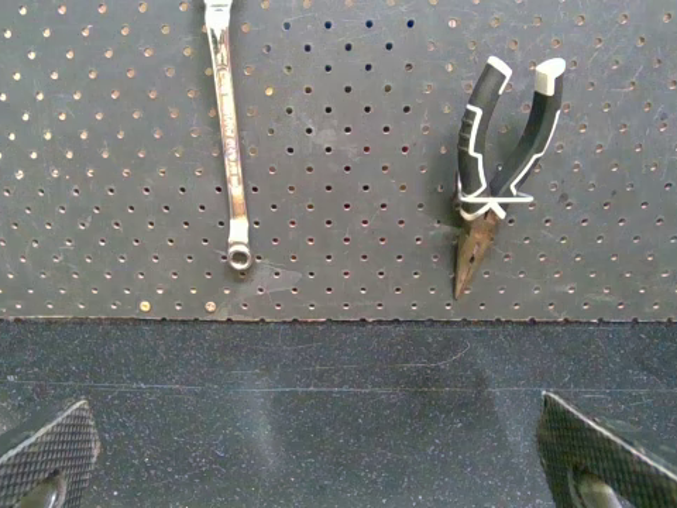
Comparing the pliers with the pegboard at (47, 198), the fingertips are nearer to the pliers.
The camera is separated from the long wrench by 34.3 centimetres.
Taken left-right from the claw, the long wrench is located 6.6 centimetres left.
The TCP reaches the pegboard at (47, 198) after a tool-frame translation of 20.6 centimetres left, 3.8 centimetres down and 23.5 centimetres forward.
